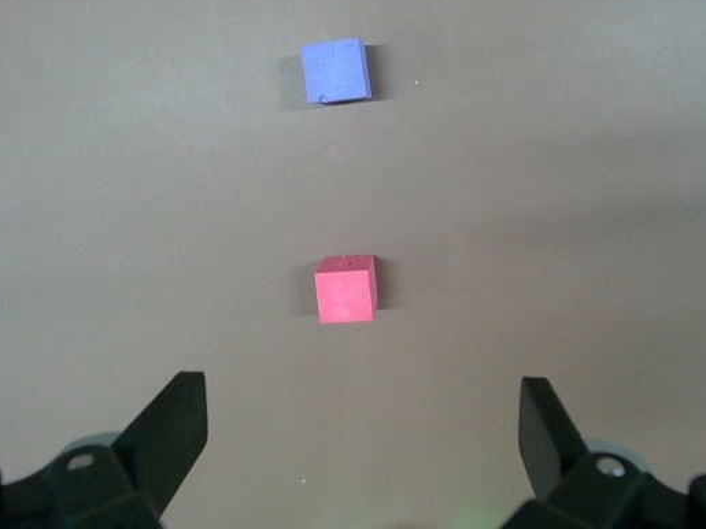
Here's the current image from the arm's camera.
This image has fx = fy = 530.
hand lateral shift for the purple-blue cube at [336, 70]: left: 53 mm
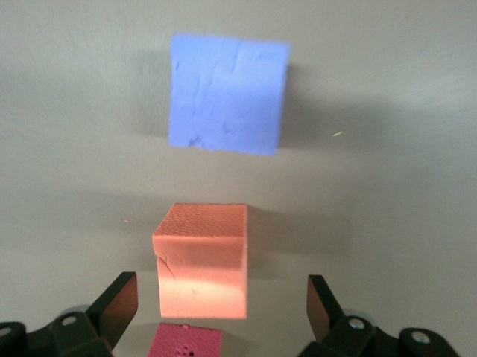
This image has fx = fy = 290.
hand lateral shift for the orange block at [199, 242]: left: 16 mm
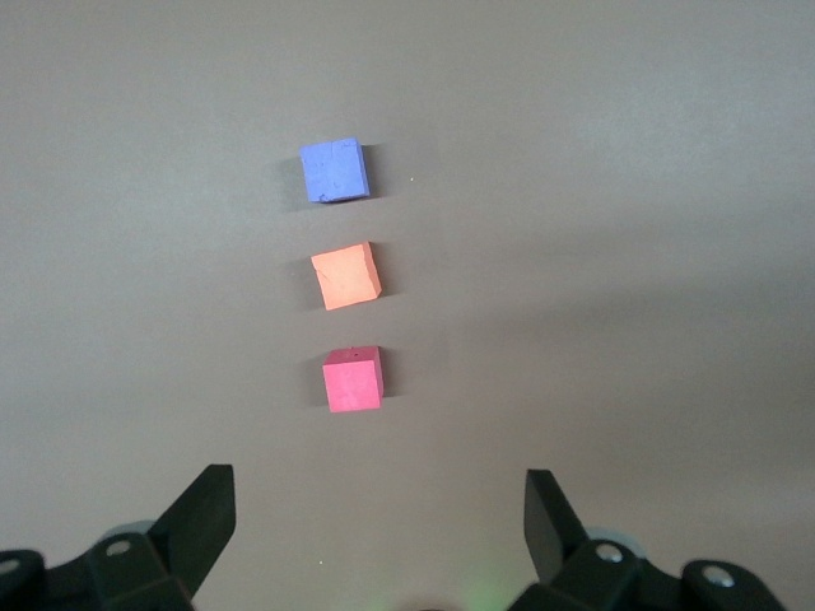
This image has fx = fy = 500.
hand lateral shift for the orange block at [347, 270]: left: 61 mm
